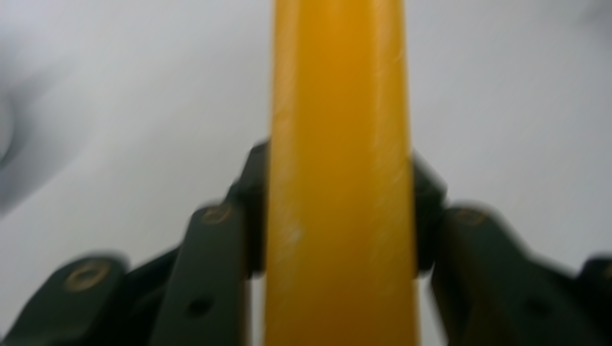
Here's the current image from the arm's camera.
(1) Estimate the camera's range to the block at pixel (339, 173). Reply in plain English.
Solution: Looks like 7.3cm.
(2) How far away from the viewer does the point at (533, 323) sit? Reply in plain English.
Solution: Its depth is about 4.8cm.
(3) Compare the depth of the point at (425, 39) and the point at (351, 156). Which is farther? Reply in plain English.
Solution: The point at (425, 39) sits farther back.
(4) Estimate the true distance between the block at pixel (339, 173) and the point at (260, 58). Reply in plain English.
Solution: That's roughly 17.1cm.
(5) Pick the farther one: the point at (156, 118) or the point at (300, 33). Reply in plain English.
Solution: The point at (156, 118) is more distant.
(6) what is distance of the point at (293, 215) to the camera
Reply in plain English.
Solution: Approximately 7.2cm.
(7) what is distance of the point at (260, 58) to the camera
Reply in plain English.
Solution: 21.9cm.
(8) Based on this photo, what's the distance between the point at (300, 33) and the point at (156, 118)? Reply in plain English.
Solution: Straight line: 15.6cm.
